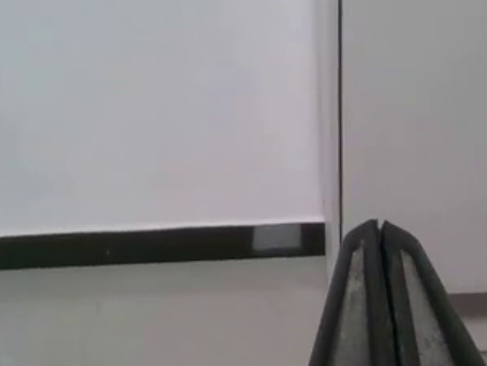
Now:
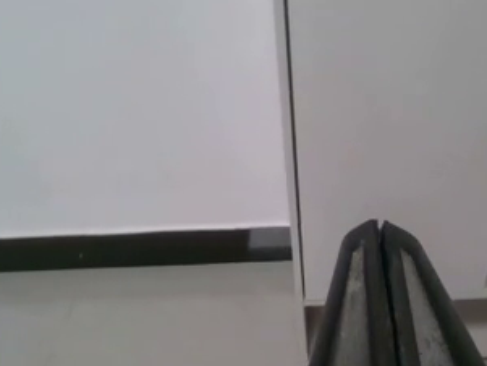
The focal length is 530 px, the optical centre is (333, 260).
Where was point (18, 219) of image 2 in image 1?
[49, 215]
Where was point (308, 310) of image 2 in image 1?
hidden
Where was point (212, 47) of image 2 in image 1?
[246, 44]
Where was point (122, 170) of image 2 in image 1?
[153, 167]
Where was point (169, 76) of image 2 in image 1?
[202, 73]
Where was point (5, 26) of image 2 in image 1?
[43, 24]
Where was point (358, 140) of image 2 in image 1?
[402, 133]
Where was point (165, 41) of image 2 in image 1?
[200, 38]
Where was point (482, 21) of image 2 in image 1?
out of view
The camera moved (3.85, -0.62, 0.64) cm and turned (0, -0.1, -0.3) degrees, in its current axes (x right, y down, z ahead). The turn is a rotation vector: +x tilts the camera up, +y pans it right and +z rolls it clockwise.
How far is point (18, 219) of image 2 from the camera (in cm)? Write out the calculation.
In image 1: (49, 215)
Lens distortion: small
Without the rotation = (49, 215) rotated by (0, 0.1, 0.3) degrees = (50, 214)
Disparity in x = 50 - 18 = 32 px
Pixels from centre = 50 - 333 = -283 px
Depth = (focal length · move right - pixels from centre · move ahead) / disparity = (530 · 3.85 - (-283) · 0.64) / 32 = (2040.5 - (-181.12)) / 32 = 2221.62 / 32 = 69.4 cm
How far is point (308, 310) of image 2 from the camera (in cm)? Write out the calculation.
In image 1: hidden, so can't triangulate
Estimated depth ≈ 58.2 cm
